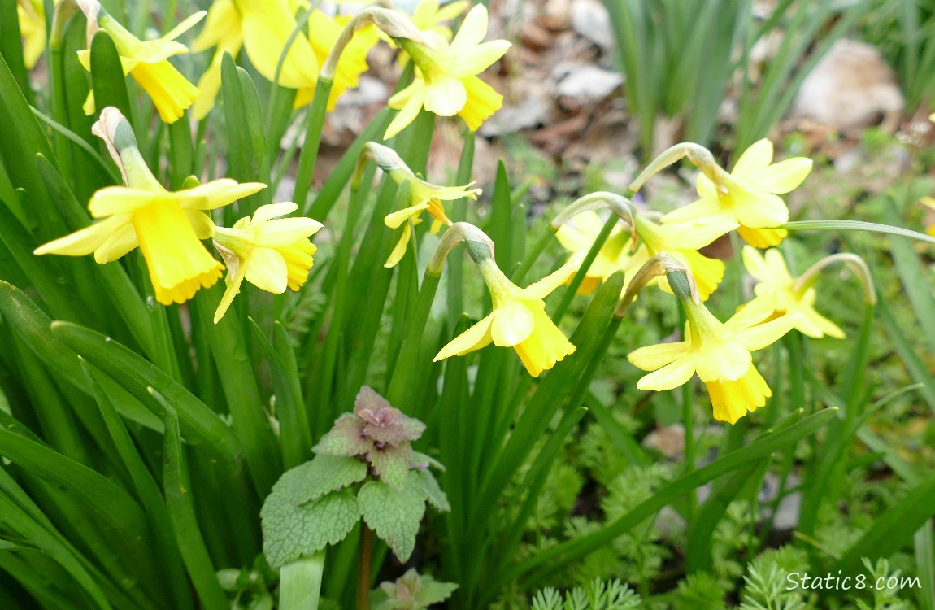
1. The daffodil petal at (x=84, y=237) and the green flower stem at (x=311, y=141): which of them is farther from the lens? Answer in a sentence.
Between the daffodil petal at (x=84, y=237) and the green flower stem at (x=311, y=141), the greater distance from the camera belongs to the green flower stem.
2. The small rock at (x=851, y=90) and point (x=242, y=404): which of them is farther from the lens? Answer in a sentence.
Between the small rock at (x=851, y=90) and point (x=242, y=404), the greater distance from the camera belongs to the small rock at (x=851, y=90).
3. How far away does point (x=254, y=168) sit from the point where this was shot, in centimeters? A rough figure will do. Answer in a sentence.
Measured from the camera, point (x=254, y=168) is 31 cm away.
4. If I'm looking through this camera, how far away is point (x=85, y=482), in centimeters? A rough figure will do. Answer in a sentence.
Point (x=85, y=482) is at a depth of 27 cm.
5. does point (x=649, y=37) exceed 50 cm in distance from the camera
Yes.
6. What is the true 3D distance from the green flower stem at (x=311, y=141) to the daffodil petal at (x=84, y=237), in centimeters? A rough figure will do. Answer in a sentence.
The direct distance between the green flower stem at (x=311, y=141) and the daffodil petal at (x=84, y=237) works out to 12 cm.
